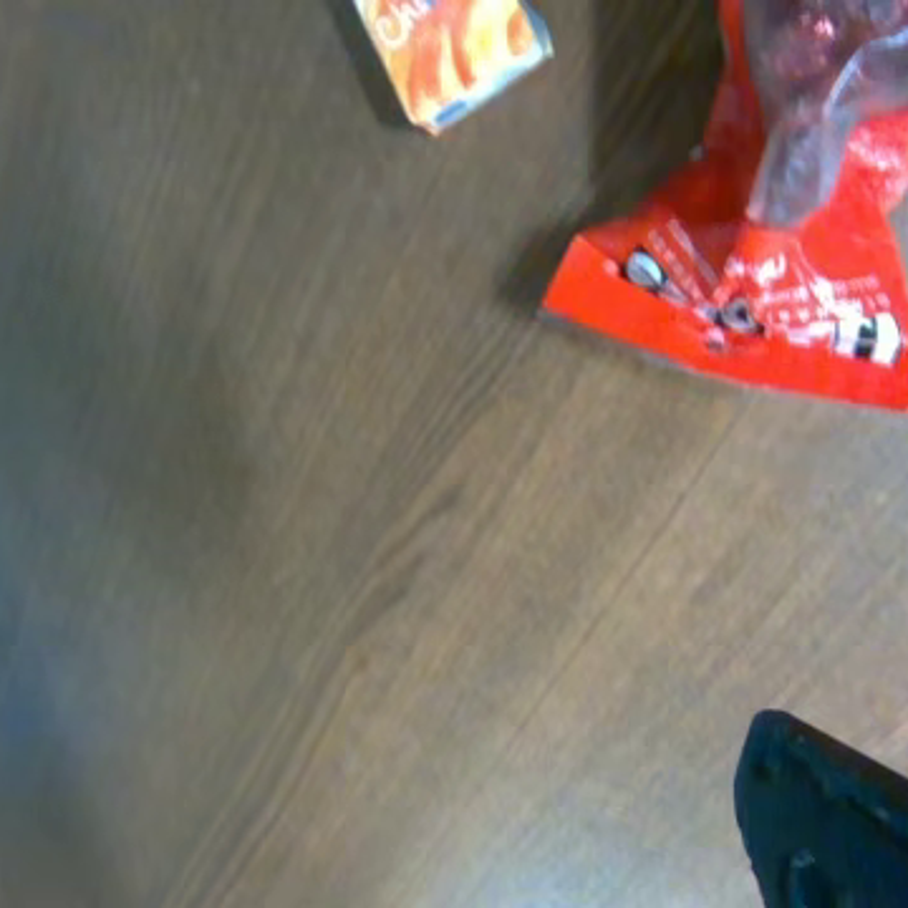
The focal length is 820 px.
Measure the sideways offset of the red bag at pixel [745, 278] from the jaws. 4.8 inches to the right
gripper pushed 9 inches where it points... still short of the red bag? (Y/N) N
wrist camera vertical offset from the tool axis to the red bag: 0.7 inches up
